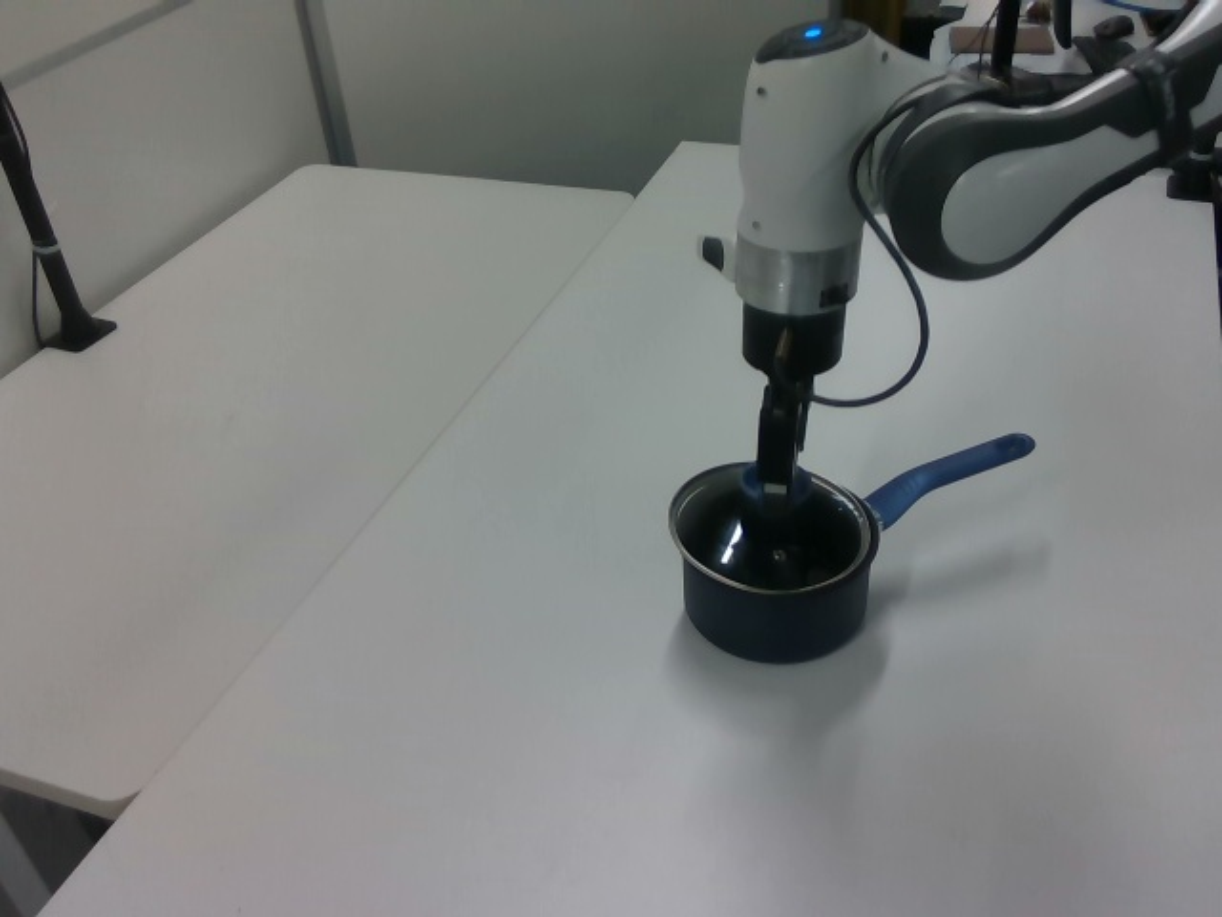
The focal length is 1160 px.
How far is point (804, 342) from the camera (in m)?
0.820
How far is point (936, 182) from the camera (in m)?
0.675
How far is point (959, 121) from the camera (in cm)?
68.3
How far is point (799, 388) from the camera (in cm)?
84.5
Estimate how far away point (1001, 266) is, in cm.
70.4
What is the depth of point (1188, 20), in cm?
67.9
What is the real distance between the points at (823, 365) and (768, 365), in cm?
4.0
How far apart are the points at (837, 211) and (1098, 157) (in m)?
0.163
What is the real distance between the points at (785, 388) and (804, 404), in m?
0.029
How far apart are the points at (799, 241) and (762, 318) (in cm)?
7.0
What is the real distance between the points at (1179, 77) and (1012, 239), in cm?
12.6
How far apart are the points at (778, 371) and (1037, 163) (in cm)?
23.5
